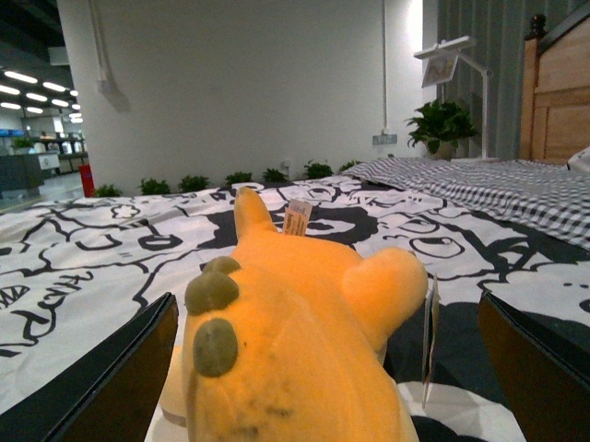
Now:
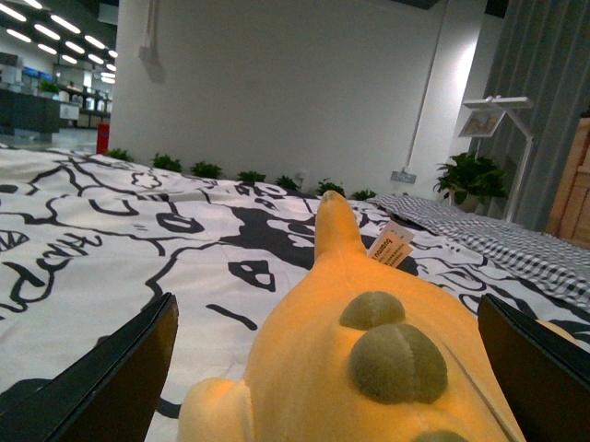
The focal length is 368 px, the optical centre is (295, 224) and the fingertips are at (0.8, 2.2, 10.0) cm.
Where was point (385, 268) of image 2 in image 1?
[282, 237]
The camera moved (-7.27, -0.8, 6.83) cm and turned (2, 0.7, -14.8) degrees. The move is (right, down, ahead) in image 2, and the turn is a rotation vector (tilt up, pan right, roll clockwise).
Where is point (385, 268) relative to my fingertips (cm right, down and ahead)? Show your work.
Same point in image 1: (282, 237)
Lens distortion: small
With the camera's turn undone = (282, 237) rotated by (-2, -0.7, 14.8) degrees = (273, 245)
Shift in x = 273 - 385 = -112 px
Pixels from centre = 273 - 295 = -22 px
Depth = (focal length × move right - pixels from centre × move ahead) / shift = (368 × (-7.27) - (-22) × 6.83) / (-112) = (-2675.36 - (-150.26)) / (-112) = -2525.1 / (-112) = 22.5 cm
Right of the camera = (x - centre x) × depth / focal length = (385 - 295) × 22.5 / 368 = 5.5 cm
Down from the camera = (y - centre y) × depth / focal length = (268 - 224) × 22.5 / 368 = 2.7 cm
From the fingertips = (right, down, depth) - fingertips = (5.5, 2.7, 22.5) - (0.8, 2.2, 10.0) = (4.7, 0.5, 12.5) cm
Between the fingers? no
